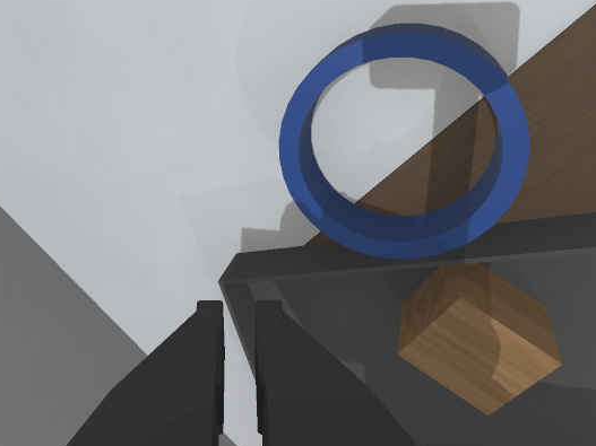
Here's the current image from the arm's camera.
**Question:** With respect to the gripper, is the roll of tape at (423, 227) located on the left or on the right? Return JSON.
**Answer:** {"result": "right"}

**Question:** what's the forward distance to the tray at (430, 412) from the fingertips along the gripper's axis
(in cm) Return JSON.
**Answer:** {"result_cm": 6.5}

**Question:** How far must I translate sideways so my jaws align with the block at (477, 335) (cm)? Return JSON. Count right as positive.
**Answer:** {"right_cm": 9.5}

**Question:** tcp to the roll of tape at (423, 227) along the approach axis, how far
(in cm) Return JSON.
**Answer:** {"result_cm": 8.4}

**Question:** Please say if the tray at (430, 412) is on the left or right of the tool. Return JSON.
**Answer:** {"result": "right"}

